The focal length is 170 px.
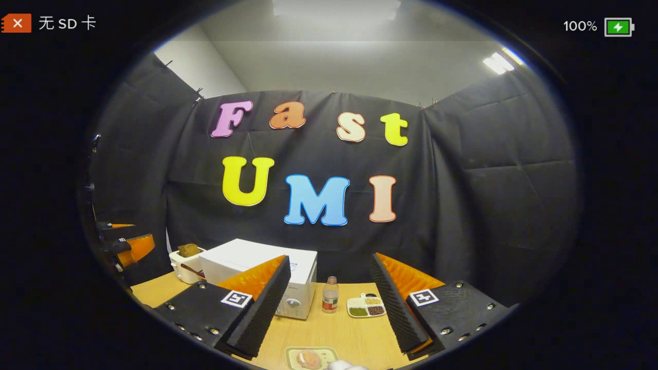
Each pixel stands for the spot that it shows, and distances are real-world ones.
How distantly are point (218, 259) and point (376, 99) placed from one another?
4.636 feet

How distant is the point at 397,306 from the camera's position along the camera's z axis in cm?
6.9

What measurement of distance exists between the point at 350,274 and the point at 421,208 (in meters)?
0.651

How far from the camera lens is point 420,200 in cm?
95.1

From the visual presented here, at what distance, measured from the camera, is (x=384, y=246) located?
929mm

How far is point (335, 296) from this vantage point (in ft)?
1.579

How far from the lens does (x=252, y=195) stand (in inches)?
35.74

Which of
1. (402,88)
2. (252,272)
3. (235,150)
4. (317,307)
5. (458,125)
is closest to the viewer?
(252,272)

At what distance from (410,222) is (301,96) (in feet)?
4.022

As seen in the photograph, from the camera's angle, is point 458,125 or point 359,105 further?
point 359,105

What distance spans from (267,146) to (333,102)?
1.871ft

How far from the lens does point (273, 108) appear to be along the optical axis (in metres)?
0.980

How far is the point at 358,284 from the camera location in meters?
0.724

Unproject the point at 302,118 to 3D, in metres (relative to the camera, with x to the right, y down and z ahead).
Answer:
(-0.181, -0.514, 0.982)

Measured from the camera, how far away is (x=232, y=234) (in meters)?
0.869

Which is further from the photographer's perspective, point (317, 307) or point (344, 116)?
point (344, 116)

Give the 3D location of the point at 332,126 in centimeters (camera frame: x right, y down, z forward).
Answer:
(1.6, -44.3, 99.0)

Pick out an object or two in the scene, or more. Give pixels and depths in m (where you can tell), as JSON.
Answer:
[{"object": "microwave", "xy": [241, 259], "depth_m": 0.483}, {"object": "small plate", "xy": [330, 355]}, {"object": "small bottle", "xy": [330, 295], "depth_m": 0.477}, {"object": "dial", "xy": [292, 302], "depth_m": 0.394}]
